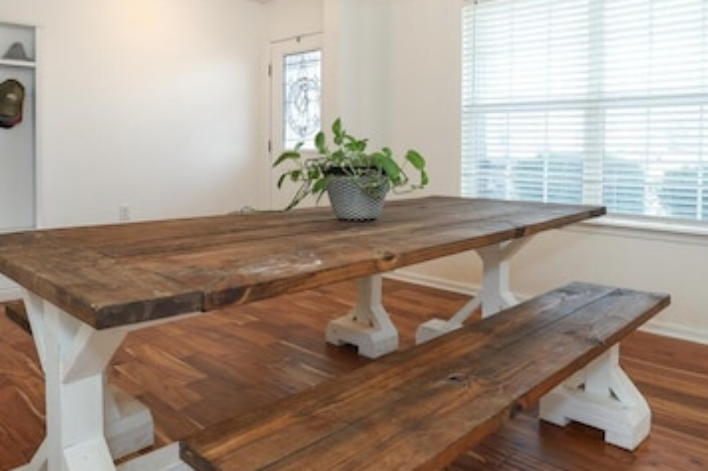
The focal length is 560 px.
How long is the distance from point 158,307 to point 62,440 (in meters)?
0.57

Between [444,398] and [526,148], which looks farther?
[526,148]

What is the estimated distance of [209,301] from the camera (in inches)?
43.9

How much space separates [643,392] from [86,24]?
4473 mm

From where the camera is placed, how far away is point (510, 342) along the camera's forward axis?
1.69m

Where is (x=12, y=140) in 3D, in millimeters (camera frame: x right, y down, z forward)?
(-2456, -710, 4103)

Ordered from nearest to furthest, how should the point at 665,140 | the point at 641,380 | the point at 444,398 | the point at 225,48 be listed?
the point at 444,398, the point at 641,380, the point at 665,140, the point at 225,48

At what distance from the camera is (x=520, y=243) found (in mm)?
2766

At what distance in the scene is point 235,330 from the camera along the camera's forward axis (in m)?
3.19

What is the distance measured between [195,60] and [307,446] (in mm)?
4536

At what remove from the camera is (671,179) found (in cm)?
301

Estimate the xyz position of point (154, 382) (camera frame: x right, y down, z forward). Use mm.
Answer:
(-857, 621, 2549)

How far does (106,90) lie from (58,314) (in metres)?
3.70

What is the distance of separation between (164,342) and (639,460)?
2232 mm

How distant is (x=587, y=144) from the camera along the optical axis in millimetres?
3303

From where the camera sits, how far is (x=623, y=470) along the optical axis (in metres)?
1.84

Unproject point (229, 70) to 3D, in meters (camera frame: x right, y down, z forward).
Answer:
(-1.17, -1.59, 5.22)

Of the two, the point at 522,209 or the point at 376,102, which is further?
the point at 376,102

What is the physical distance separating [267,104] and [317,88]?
700mm

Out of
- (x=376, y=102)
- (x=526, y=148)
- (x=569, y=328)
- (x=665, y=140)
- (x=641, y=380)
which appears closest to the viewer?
(x=569, y=328)

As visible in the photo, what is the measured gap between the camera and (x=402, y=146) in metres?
4.27

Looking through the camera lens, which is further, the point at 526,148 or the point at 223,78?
the point at 223,78

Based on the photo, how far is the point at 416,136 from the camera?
4157 mm
